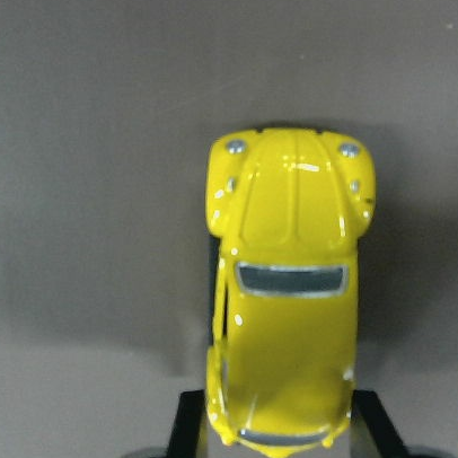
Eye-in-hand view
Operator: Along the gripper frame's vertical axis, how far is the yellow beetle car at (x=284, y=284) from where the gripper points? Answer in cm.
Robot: Move 4.6 cm up.
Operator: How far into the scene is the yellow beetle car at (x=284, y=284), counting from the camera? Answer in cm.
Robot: Maybe 13.6 cm.
